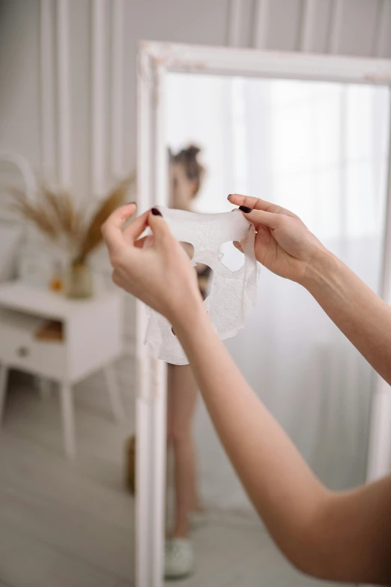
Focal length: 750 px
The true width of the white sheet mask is 21.0 centimeters.
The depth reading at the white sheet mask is 99.7 centimeters.
